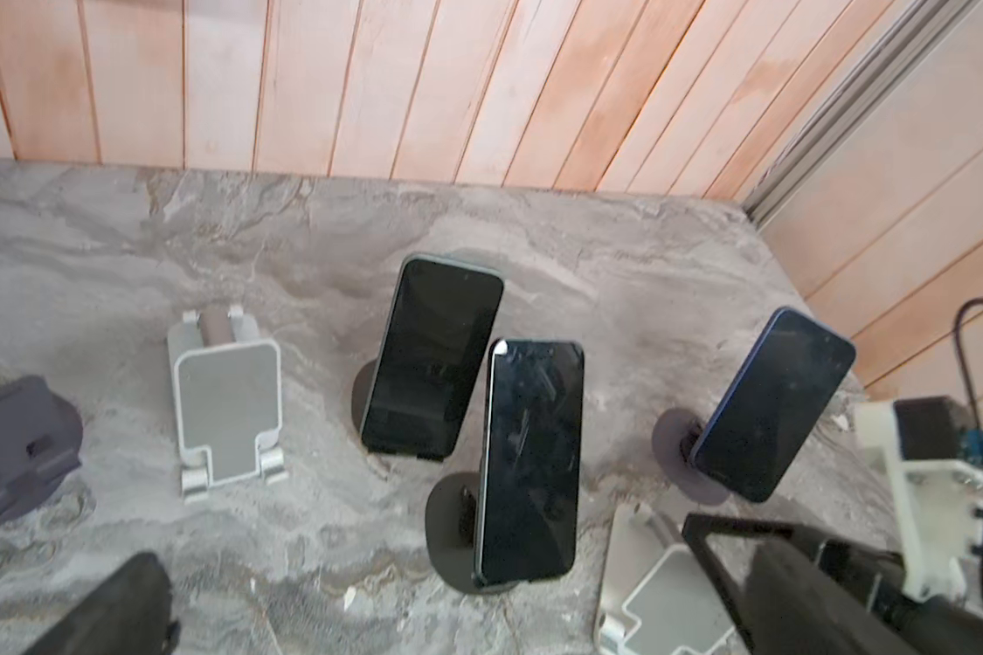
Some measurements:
lateral correction for the white stand at (225, 363) ... left
the phone at (535, 392) lateral position vs fingertips ... right 0.06 m
the white stand at (225, 363) offset from the gripper tips along pointing direction ... 0.25 m
